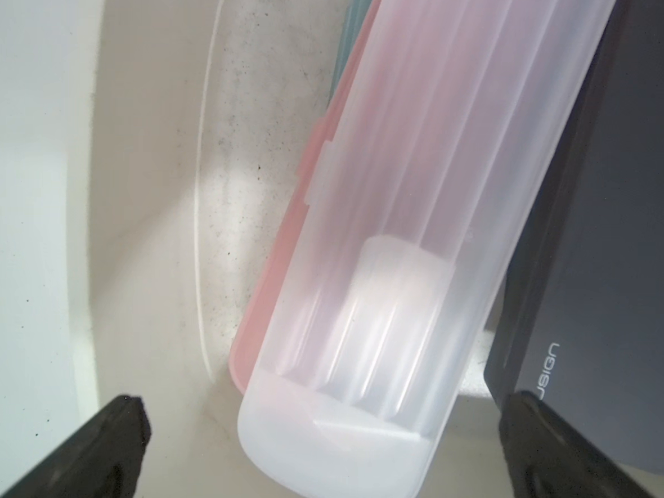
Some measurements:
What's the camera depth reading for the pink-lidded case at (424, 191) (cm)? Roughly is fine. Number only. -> 14
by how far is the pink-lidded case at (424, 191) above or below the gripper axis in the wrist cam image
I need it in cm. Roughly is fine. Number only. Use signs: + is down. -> -3
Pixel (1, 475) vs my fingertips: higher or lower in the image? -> Lower.
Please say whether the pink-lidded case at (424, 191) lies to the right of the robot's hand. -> Yes.
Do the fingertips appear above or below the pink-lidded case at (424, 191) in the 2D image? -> Below.
